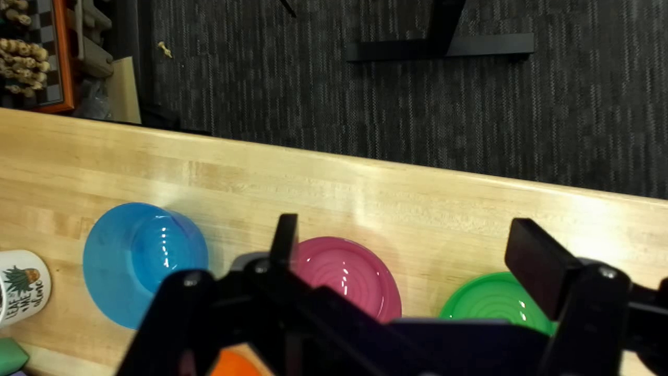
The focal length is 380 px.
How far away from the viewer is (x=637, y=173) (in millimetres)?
1151

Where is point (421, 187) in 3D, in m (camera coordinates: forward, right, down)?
(0.356, 0.081, -0.001)

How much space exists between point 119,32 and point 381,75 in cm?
90.8

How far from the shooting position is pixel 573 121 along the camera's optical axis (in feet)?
3.899

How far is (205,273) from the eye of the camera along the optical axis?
109 mm

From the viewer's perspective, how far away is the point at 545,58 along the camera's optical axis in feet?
3.939

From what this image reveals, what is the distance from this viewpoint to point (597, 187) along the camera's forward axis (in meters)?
1.176

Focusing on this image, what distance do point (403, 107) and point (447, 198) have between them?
994mm

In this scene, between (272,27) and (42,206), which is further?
(272,27)

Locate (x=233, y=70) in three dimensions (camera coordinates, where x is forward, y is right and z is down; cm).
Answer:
(141.4, -37.5, -43.6)

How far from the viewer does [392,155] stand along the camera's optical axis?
1306mm

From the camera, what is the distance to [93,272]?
37.5cm

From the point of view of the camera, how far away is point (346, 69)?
1333 millimetres

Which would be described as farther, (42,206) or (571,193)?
(42,206)

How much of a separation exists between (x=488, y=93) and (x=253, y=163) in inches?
42.21

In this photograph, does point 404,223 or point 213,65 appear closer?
point 404,223

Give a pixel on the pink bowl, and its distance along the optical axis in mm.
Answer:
(354,277), 351 mm

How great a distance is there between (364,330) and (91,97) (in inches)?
52.86
